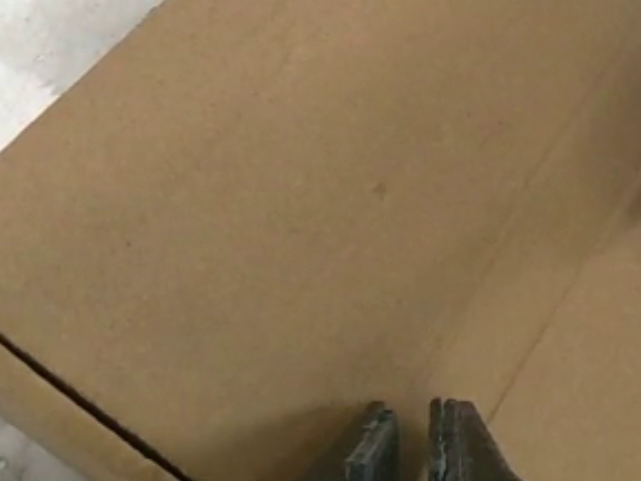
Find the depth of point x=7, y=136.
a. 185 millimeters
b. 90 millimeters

a

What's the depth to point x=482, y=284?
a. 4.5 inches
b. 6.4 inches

b

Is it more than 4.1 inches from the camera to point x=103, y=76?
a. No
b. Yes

b

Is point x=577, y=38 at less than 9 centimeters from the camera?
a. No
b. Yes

a

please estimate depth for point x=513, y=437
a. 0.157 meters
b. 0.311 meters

a

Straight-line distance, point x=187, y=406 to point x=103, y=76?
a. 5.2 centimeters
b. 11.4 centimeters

a

